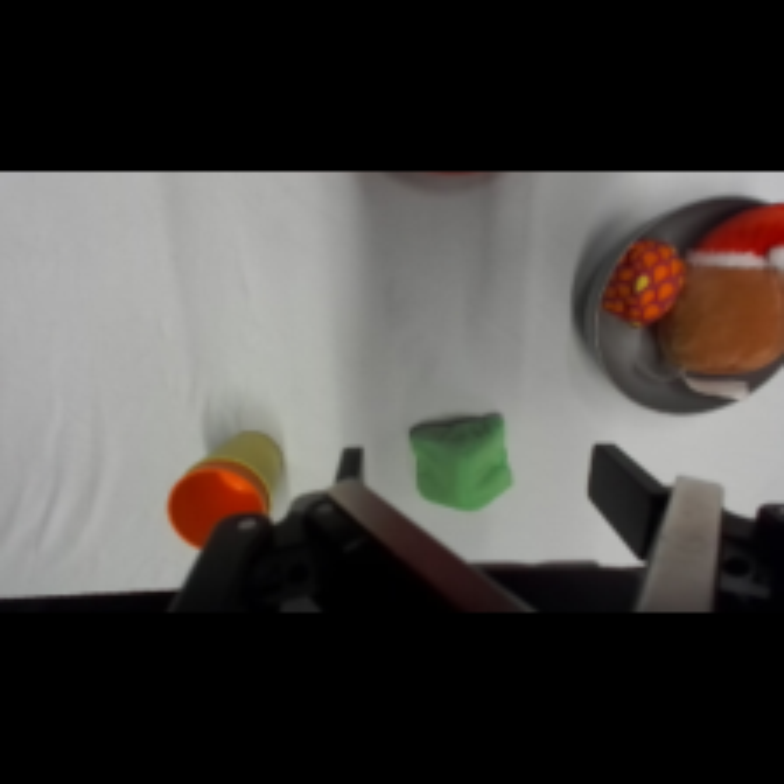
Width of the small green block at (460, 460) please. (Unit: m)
Close to 0.091 meters.
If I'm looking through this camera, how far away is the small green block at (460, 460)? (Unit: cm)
The small green block at (460, 460) sits about 40.0 centimeters away.
